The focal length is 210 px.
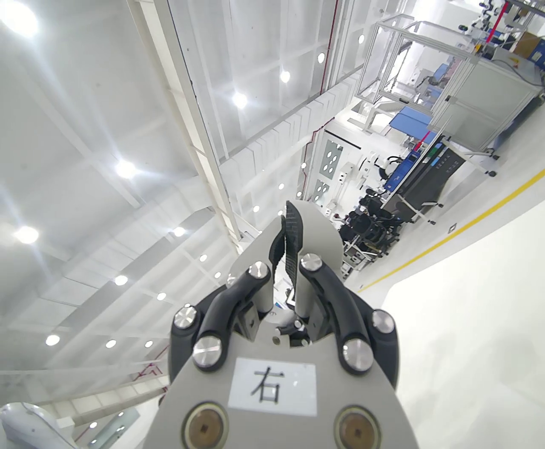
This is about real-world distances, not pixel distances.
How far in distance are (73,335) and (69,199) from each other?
2.704m

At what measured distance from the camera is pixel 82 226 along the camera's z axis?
280.6 cm

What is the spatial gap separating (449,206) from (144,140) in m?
4.466

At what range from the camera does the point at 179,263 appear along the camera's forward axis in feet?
15.607

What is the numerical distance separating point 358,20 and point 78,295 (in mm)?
7643

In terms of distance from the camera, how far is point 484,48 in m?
2.043

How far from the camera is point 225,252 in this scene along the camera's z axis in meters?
5.971

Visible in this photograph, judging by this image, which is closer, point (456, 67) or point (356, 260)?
point (456, 67)

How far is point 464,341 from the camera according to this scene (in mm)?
288

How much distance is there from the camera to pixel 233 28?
9.076 ft

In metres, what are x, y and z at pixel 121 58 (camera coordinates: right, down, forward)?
(-1.797, -1.753, 2.148)

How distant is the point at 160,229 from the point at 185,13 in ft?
10.425

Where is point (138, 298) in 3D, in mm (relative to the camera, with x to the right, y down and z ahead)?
(-3039, 1883, 4232)

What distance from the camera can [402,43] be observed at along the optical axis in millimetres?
2339

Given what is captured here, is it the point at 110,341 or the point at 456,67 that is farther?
the point at 110,341

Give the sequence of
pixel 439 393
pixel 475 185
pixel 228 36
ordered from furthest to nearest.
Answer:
1. pixel 228 36
2. pixel 475 185
3. pixel 439 393

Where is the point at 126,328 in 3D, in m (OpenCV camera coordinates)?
(-3.458, 2.634, 4.328)

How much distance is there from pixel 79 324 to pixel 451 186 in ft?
22.722

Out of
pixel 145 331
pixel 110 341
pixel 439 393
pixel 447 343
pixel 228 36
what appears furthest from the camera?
pixel 145 331

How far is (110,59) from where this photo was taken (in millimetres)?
2076

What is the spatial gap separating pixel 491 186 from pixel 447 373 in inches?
105.53

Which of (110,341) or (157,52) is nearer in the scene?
(157,52)

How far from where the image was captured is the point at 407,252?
330.2 cm
